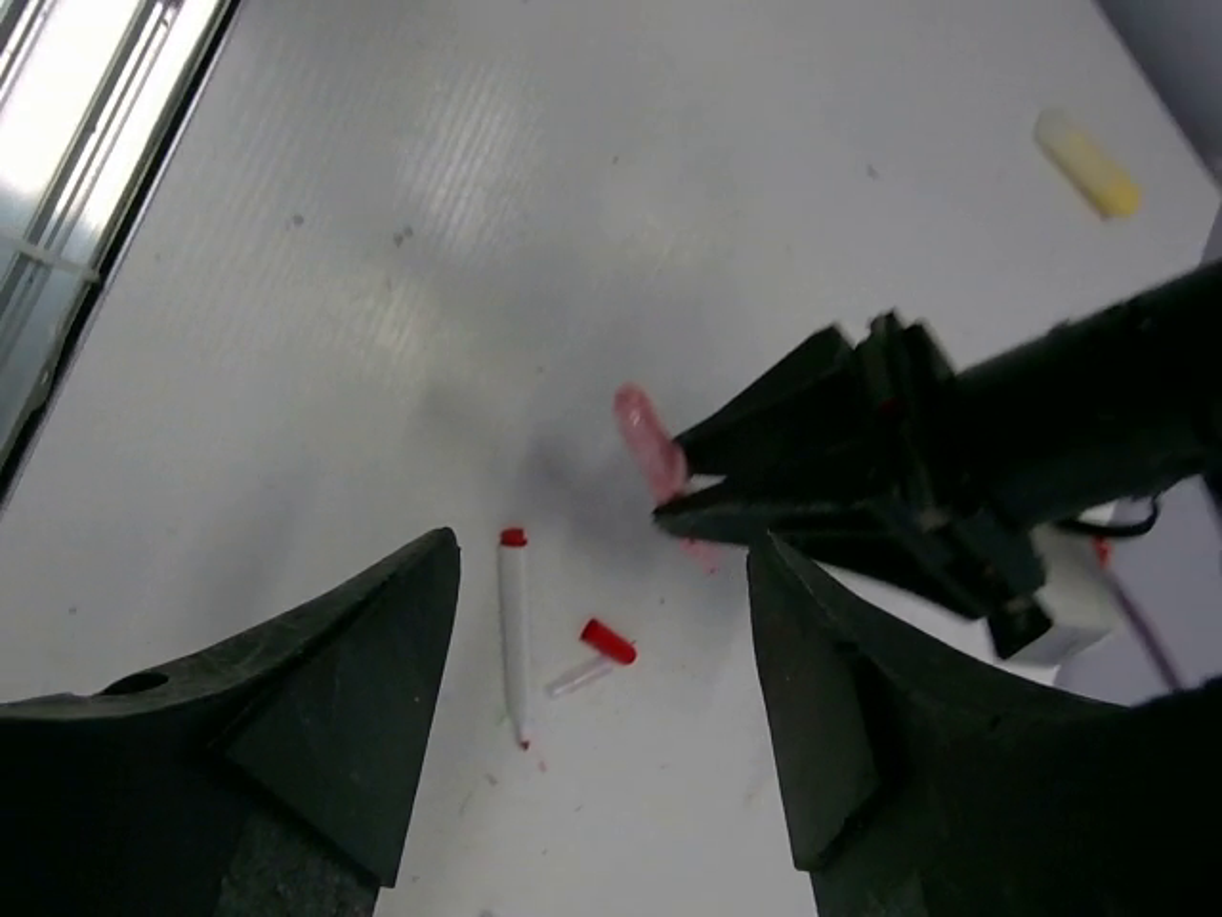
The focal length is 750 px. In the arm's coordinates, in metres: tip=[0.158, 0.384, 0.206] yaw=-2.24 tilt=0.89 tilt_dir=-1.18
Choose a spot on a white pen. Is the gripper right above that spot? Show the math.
White pen: pixel (510, 558)
Where the gripper would land: (378, 445)
Error right in the image ~ 0.058 m
Error up in the image ~ -0.057 m
Image right, in the arm's axes = (cos(yaw), sin(yaw)) = (cos(-2.24), sin(-2.24)) = (-0.620, -0.784)
Image up, in the arm's axes = (-sin(yaw), cos(yaw)) = (0.784, -0.620)
Move = error right * image right + error up * image up = 0.058 * (-0.620, -0.784) + (-0.057) * (0.784, -0.620) = (-0.081, -0.010) m
New position = tip + move = (0.158, 0.384) + (-0.081, -0.010) = (0.077, 0.374) m
Distance to move = sqrt((-0.081)**2 + (-0.010)**2) = 0.082 m
Lined up (within 0.02 m)? 0.082 >= 0.02, so no
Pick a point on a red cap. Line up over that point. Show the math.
Red cap: pixel (596, 631)
Where the gripper would land: (378, 445)
Error right in the image ~ 0.103 m
Error up in the image ~ -0.102 m
Image right, in the arm's axes = (cos(yaw), sin(yaw)) = (cos(-2.24), sin(-2.24)) = (-0.620, -0.784)
Image up, in the arm's axes = (-sin(yaw), cos(yaw)) = (0.784, -0.620)
Move = error right * image right + error up * image up = 0.103 * (-0.620, -0.784) + (-0.102) * (0.784, -0.620) = (-0.144, -0.018) m
New position = tip + move = (0.158, 0.384) + (-0.144, -0.018) = (0.014, 0.366) m
Distance to move = sqrt((-0.144)**2 + (-0.018)**2) = 0.145 m
Already lined up (within 0.02 m)? 0.145 >= 0.02, so no
